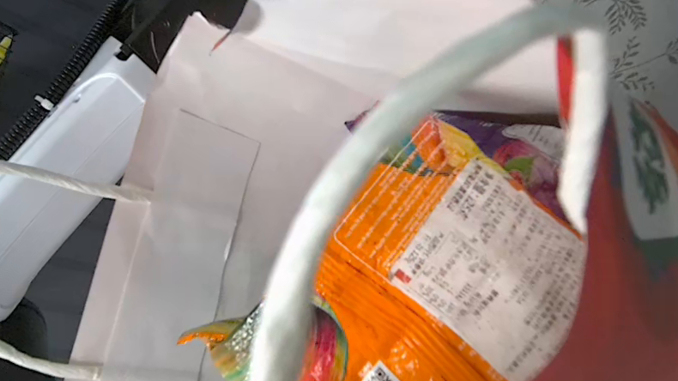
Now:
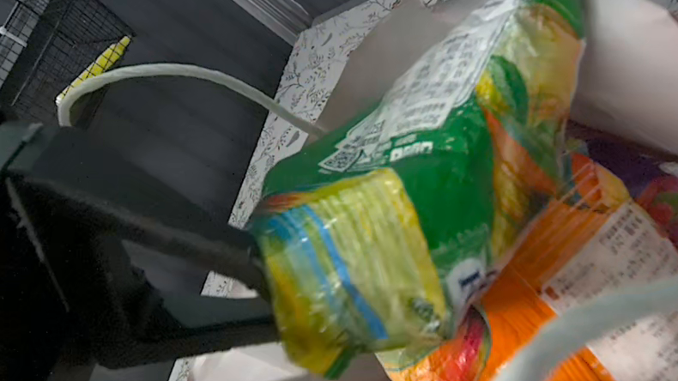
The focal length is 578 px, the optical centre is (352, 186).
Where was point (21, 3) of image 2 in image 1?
out of view
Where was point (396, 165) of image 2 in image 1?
moved
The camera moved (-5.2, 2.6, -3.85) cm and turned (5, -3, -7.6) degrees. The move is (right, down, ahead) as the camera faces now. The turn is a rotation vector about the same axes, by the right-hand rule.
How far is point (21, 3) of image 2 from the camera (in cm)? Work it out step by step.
In image 1: out of view, so can't triangulate
Estimated depth ≈ 73.3 cm
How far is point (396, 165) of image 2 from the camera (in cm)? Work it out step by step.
In image 1: it moved, so can't triangulate
Estimated depth ≈ 12.5 cm
